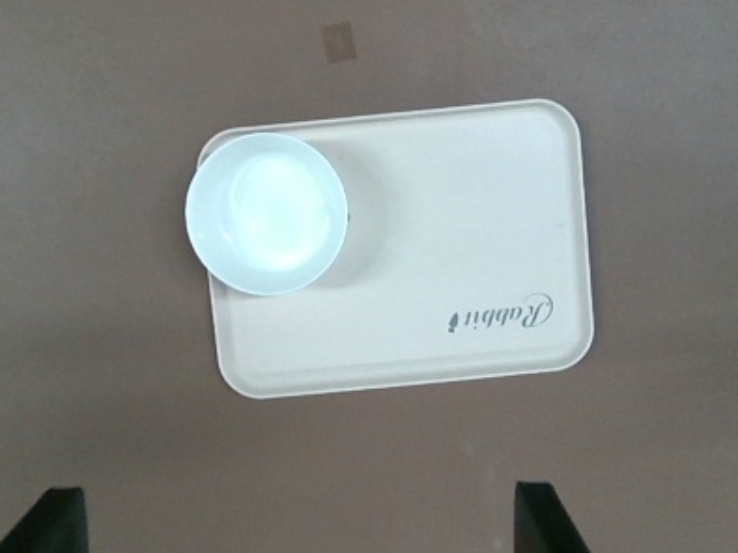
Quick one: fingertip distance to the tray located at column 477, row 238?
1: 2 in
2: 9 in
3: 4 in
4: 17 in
4
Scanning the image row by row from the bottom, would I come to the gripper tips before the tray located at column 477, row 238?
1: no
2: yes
2
